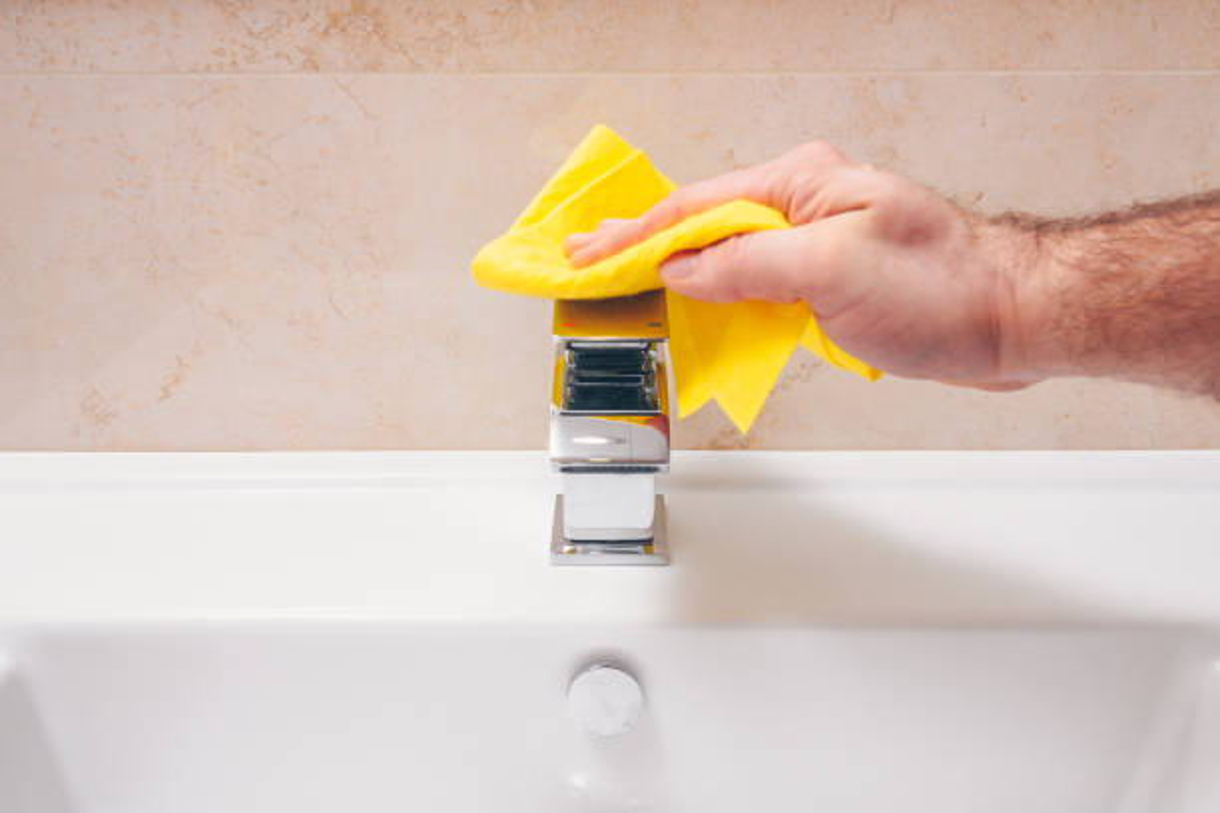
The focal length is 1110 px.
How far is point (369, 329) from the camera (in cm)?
55.5
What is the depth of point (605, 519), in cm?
50.3
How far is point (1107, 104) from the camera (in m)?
0.520
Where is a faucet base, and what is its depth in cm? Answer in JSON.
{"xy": [610, 546], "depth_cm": 51.3}
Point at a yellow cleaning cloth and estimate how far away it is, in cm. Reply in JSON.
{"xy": [696, 325], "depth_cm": 44.4}
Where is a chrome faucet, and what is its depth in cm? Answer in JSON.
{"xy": [610, 429], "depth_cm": 46.7}
